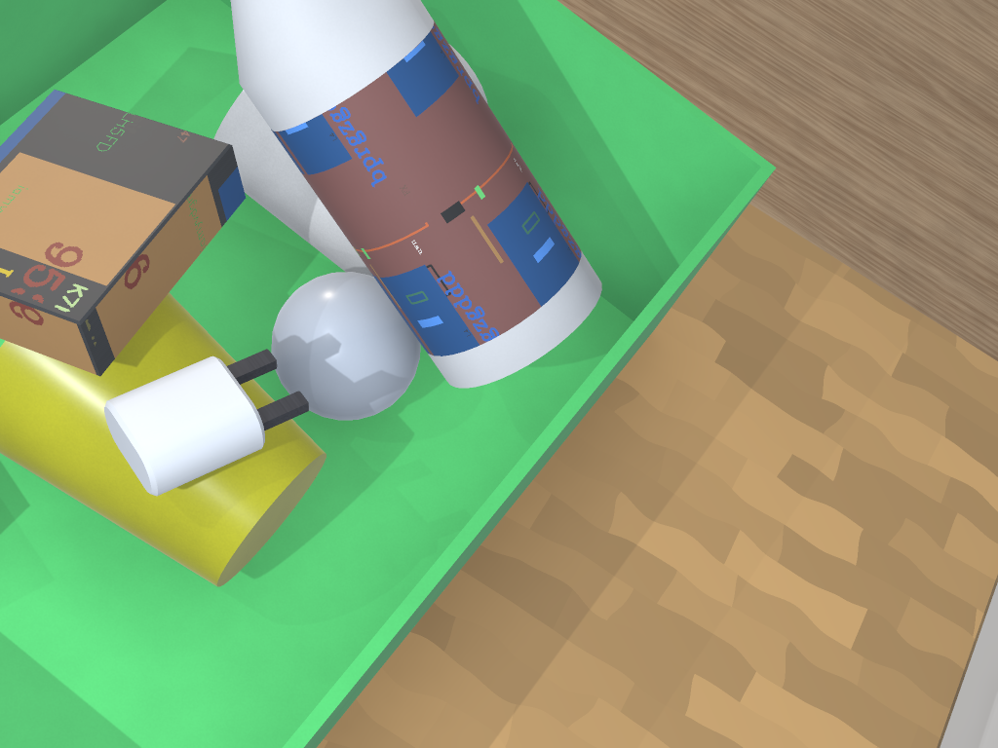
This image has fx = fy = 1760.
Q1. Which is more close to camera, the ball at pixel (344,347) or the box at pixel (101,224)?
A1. The box.

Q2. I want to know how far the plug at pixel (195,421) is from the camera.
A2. 0.556 m.

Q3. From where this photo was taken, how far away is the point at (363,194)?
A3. 0.598 m.

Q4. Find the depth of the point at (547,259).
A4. 0.618 m.

